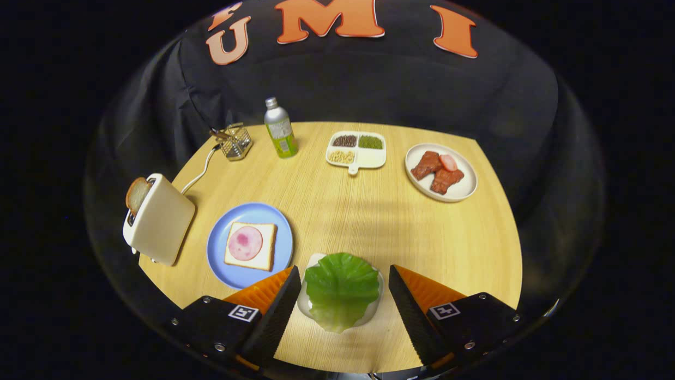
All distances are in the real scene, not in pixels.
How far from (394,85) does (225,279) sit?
72.7cm

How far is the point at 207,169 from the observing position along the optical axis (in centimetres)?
52.5

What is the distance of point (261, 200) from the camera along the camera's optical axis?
40.8 cm

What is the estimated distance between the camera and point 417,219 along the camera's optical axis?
333mm

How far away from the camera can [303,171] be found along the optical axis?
0.458 metres

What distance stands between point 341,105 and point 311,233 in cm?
52.6

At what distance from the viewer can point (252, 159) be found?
0.523 metres

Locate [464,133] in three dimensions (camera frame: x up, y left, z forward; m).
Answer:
(0.244, -0.460, 0.501)

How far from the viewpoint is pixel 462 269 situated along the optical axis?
0.249 metres

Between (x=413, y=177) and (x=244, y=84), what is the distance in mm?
827

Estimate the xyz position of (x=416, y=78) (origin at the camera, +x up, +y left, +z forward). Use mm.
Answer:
(390, -231, 400)

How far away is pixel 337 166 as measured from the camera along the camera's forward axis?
1.497 ft

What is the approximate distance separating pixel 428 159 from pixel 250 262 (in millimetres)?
484

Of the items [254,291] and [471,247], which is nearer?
[254,291]

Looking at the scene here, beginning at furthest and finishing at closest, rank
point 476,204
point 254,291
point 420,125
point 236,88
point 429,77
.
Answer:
point 236,88 → point 420,125 → point 429,77 → point 476,204 → point 254,291

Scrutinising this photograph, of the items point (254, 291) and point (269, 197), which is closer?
point (254, 291)

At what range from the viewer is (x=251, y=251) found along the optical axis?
0.958ft
